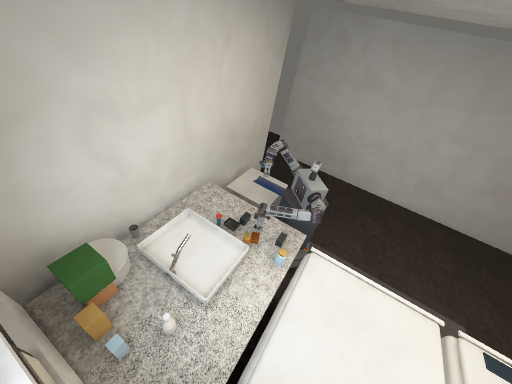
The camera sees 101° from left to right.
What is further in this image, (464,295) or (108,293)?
(464,295)

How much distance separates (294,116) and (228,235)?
133.30 inches

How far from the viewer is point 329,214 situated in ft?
11.72

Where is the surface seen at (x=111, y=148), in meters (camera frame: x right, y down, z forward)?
(-0.891, -0.268, 1.296)

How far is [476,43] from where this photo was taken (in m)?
2.64

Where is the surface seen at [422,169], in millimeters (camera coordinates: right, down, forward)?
(2857, -386, 3609)

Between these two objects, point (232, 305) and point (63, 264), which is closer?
point (63, 264)

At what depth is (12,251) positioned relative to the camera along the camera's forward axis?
1.10 metres

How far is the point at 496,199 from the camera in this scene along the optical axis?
10.797 feet

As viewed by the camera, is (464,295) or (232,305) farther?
(464,295)

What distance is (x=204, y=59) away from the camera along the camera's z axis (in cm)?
159.6

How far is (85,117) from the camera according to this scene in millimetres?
1106

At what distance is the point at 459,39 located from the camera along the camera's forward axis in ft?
8.86

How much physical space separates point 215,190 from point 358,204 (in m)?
2.91

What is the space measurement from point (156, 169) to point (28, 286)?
1020 mm

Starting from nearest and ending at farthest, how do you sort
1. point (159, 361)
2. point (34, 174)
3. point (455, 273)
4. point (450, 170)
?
1. point (34, 174)
2. point (159, 361)
3. point (455, 273)
4. point (450, 170)

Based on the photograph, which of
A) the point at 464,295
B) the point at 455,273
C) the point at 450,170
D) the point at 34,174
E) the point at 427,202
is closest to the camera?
the point at 34,174

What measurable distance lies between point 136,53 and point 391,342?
225.6cm

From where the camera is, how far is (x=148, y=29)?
1173mm

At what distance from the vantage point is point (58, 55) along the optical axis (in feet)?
3.00

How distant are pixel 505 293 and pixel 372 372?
336.0 centimetres

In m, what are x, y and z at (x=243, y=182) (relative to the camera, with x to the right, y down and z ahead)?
(-0.165, -0.125, 2.771)

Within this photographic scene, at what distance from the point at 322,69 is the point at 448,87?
1825 millimetres
